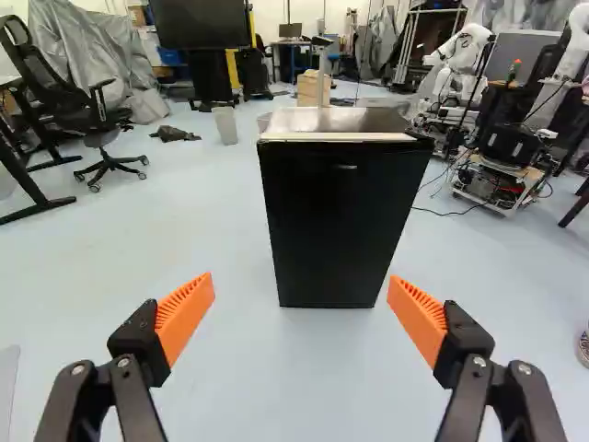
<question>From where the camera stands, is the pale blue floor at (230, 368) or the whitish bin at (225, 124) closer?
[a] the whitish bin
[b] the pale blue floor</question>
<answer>[b] the pale blue floor</answer>
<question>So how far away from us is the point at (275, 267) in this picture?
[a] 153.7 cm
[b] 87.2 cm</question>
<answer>[b] 87.2 cm</answer>
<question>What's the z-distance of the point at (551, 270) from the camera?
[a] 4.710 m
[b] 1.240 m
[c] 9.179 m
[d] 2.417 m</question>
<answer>[b] 1.240 m</answer>
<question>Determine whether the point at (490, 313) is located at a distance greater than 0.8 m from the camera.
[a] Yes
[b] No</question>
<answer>[a] Yes</answer>
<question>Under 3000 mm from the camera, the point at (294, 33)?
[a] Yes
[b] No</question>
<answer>[b] No</answer>
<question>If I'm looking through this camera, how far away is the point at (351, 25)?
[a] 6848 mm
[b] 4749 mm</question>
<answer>[a] 6848 mm</answer>
